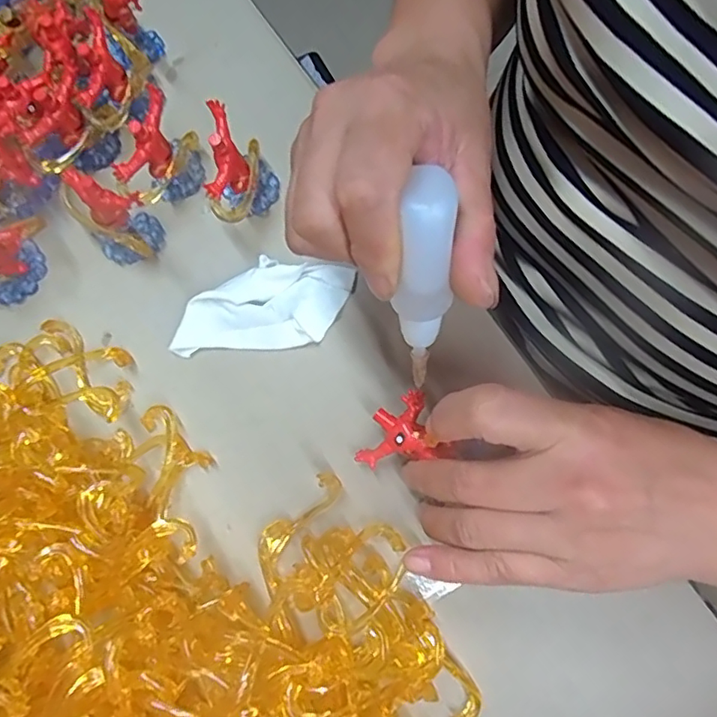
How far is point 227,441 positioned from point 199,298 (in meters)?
0.078

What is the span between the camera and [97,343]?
30.9 cm

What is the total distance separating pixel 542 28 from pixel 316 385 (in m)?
0.194

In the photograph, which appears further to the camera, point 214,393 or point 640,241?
point 214,393

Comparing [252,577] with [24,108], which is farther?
[24,108]

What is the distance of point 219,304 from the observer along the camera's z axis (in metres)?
0.300

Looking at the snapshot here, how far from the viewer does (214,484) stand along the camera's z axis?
11.35 inches

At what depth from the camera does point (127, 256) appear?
31.9cm

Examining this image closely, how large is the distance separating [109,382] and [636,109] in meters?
0.278

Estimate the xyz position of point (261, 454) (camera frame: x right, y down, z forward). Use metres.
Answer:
(-0.050, 0.049, 0.291)

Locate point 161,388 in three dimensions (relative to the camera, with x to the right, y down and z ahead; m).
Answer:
(-0.105, 0.016, 0.300)

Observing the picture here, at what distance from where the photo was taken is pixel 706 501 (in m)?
0.211

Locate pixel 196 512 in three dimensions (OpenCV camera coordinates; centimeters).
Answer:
(-8.2, 7.8, 28.4)

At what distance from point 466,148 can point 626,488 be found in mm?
136

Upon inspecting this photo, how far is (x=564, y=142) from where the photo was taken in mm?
270

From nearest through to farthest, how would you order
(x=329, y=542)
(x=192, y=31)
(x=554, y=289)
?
(x=329, y=542) < (x=554, y=289) < (x=192, y=31)

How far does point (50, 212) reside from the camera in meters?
0.322

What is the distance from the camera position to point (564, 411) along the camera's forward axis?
206 millimetres

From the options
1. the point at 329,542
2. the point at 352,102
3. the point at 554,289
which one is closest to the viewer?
the point at 352,102

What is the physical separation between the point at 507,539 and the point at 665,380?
149 mm

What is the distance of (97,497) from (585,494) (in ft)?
0.685

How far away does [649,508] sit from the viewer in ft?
0.673
